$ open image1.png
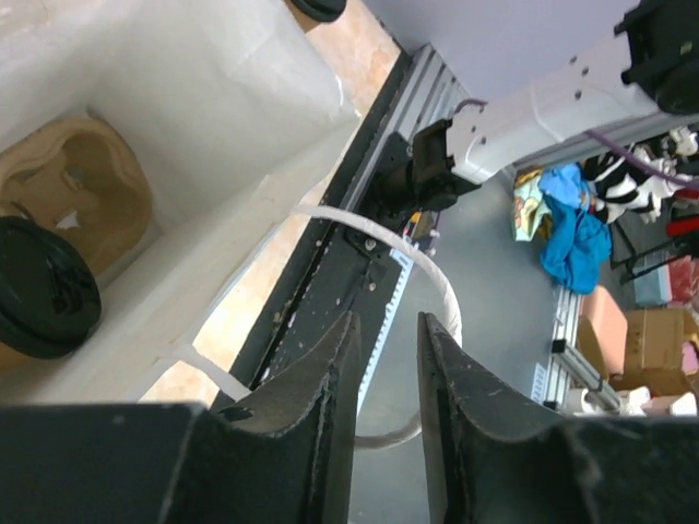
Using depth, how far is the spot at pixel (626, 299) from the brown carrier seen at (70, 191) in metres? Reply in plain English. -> Straight-line distance, the spot at pixel (626, 299) to the brown carrier seen at (70, 191): 3.266m.
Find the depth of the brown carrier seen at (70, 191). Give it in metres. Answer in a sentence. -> The brown carrier seen at (70, 191) lies at roughly 0.378m from the camera.
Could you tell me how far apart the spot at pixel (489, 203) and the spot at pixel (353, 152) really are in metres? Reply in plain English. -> Straight-line distance, the spot at pixel (489, 203) to the spot at pixel (353, 152): 0.297m.
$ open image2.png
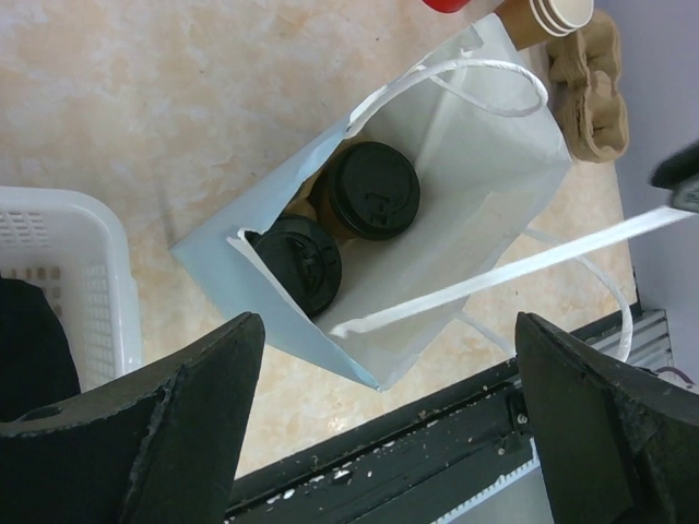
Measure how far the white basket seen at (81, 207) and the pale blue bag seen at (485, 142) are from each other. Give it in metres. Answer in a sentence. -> The vector from the white basket seen at (81, 207) to the pale blue bag seen at (485, 142) has a length of 0.288m.
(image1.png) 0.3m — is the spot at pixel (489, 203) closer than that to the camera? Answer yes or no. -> no
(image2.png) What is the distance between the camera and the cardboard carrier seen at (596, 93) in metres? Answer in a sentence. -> The distance from the camera to the cardboard carrier seen at (596, 93) is 0.645m.
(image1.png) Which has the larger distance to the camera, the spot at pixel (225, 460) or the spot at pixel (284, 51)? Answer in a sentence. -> Of the spot at pixel (225, 460) and the spot at pixel (284, 51), the one with the larger depth is the spot at pixel (284, 51).
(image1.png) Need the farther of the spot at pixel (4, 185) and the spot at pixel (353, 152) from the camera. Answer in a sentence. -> Given the spot at pixel (4, 185) and the spot at pixel (353, 152), the farther one from the lens is the spot at pixel (353, 152).
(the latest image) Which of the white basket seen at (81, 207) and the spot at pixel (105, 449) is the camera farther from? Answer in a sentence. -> Between the white basket seen at (81, 207) and the spot at pixel (105, 449), the greater distance from the camera belongs to the white basket seen at (81, 207).
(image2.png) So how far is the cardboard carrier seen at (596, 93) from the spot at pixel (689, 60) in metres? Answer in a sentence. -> As the crow flies, the cardboard carrier seen at (596, 93) to the spot at pixel (689, 60) is 0.200m.
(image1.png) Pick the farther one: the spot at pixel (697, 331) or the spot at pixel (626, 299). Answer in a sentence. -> Out of the spot at pixel (697, 331) and the spot at pixel (626, 299), the one further from the camera is the spot at pixel (626, 299).
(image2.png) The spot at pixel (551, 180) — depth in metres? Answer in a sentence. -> The depth at the spot at pixel (551, 180) is 0.317m.
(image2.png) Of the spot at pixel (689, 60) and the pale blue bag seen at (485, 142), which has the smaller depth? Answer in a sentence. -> Of the spot at pixel (689, 60) and the pale blue bag seen at (485, 142), the one in front from the camera's view is the pale blue bag seen at (485, 142).
